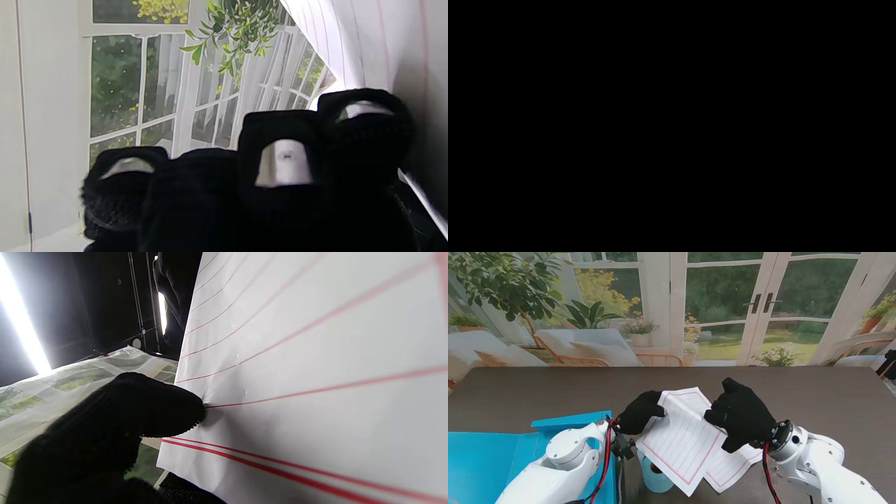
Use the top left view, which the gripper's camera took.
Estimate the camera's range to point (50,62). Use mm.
443 mm
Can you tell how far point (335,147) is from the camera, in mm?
86 mm
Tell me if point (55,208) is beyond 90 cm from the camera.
No
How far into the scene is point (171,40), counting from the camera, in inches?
22.5 in
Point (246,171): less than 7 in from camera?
Yes
